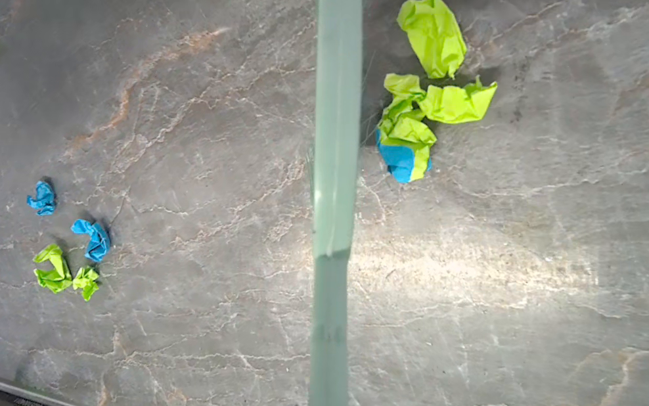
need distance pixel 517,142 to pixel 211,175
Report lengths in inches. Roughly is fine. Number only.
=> 7
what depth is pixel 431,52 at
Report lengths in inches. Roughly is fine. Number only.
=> 8
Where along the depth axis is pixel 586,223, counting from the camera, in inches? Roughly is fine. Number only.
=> 8
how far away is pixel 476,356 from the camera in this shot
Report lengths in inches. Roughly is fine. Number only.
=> 10
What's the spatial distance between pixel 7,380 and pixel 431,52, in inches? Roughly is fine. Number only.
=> 22
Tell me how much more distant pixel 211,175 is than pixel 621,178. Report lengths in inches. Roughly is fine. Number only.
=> 4
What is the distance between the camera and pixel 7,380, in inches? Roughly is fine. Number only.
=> 20
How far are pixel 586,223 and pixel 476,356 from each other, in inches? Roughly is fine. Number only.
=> 4
